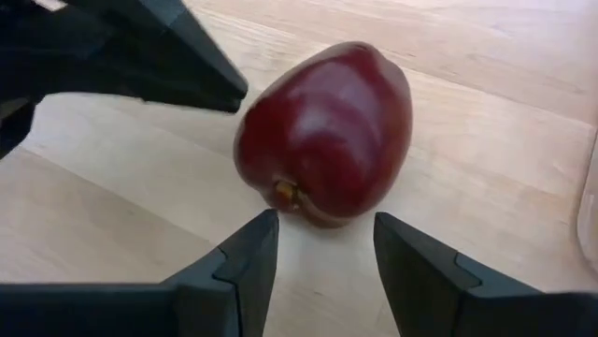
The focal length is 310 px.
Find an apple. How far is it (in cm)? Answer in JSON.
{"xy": [326, 131], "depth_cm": 10.9}
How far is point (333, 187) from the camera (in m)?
0.110
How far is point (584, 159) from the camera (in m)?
0.157
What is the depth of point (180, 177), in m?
0.180
